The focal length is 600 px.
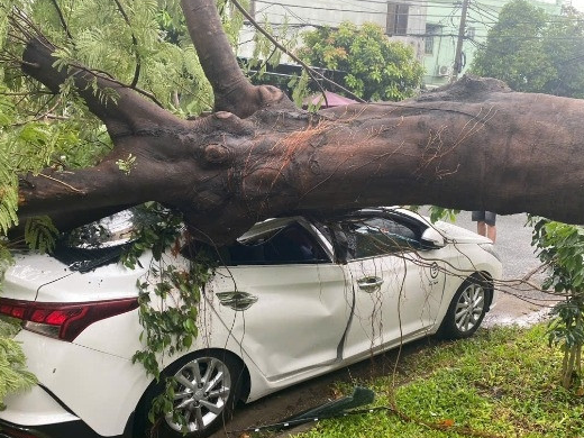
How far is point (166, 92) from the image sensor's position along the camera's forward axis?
150 inches

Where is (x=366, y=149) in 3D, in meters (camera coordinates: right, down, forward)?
(0.37, -0.34, 2.94)

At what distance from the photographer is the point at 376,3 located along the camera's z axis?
77.3 ft

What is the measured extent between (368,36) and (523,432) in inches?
574

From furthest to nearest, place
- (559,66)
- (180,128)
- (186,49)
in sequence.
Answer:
1. (559,66)
2. (186,49)
3. (180,128)

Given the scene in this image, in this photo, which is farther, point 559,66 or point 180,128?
point 559,66

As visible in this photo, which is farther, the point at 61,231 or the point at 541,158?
the point at 61,231

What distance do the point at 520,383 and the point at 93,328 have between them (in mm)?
3182

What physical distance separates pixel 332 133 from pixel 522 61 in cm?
1954

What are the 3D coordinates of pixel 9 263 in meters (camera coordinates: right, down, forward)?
(-1.47, 0.23, 3.12)

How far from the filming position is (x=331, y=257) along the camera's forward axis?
4.24 metres

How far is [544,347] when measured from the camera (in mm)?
5251

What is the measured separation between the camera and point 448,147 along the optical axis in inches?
111

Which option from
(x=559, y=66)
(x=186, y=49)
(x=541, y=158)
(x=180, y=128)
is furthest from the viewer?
(x=559, y=66)

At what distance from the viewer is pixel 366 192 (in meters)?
3.03

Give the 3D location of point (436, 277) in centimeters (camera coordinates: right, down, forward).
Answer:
(121, 49, 502)

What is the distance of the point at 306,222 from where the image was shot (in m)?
4.15

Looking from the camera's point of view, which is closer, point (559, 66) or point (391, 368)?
point (391, 368)

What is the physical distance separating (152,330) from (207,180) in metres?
0.94

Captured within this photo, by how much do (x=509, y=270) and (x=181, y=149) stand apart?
22.2 ft

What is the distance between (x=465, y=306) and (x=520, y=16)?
18.1 metres

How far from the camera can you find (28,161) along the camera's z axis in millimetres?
2849

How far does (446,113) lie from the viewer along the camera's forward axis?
295 cm
